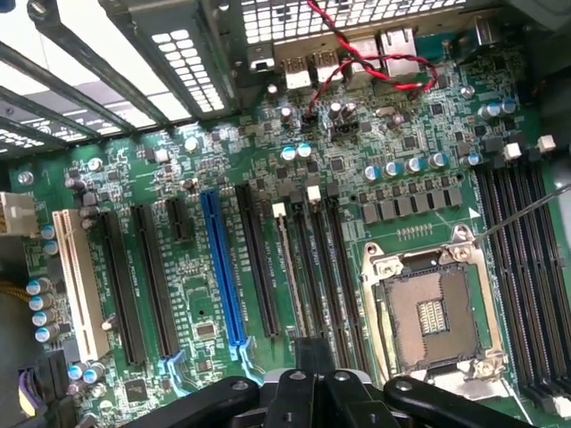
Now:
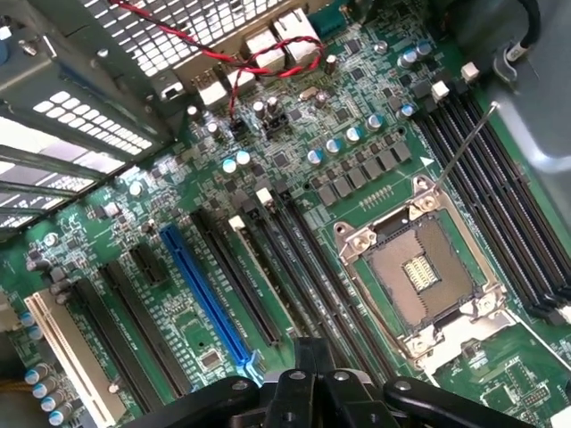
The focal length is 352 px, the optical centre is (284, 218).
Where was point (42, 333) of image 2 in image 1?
[58, 250]
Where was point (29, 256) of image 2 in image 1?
[69, 173]
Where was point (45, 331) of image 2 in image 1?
[61, 248]
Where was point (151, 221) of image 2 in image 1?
[194, 180]
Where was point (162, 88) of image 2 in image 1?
[254, 59]
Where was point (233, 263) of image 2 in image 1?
[260, 246]
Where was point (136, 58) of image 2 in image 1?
[247, 22]
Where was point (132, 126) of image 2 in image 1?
[218, 84]
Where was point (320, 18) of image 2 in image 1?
[421, 45]
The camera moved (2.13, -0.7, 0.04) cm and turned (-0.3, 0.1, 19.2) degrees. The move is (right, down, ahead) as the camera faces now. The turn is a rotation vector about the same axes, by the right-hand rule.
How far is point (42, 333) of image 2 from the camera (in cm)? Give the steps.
Same point in image 1: (58, 250)
Lens distortion: small
Corrected for the turn = (58, 250) rotated by (0.3, -0.1, -19.2) degrees = (80, 321)
Shift in x = 80 - 42 = 38 px
Pixels from centre = 80 - 284 = -204 px
Depth = (focal length * move right - pixels from centre * move ahead) / shift = (352 * 2.13 - (-204) * 0.04) / 38 = (749.76 - (-8.16)) / 38 = 757.92 / 38 = 19.9 cm
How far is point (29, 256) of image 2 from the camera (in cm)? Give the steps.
Same point in image 1: (69, 173)
Lens distortion: small
Corrected for the turn = (69, 173) rotated by (0.3, -0.1, -19.2) degrees = (65, 245)
Shift in x = 65 - 29 = 36 px
Pixels from centre = 65 - 284 = -219 px
Depth = (focal length * move right - pixels from centre * move ahead) / shift = (352 * 2.13 - (-219) * 0.04) / 36 = (749.76 - (-8.76)) / 36 = 758.52 / 36 = 21.1 cm
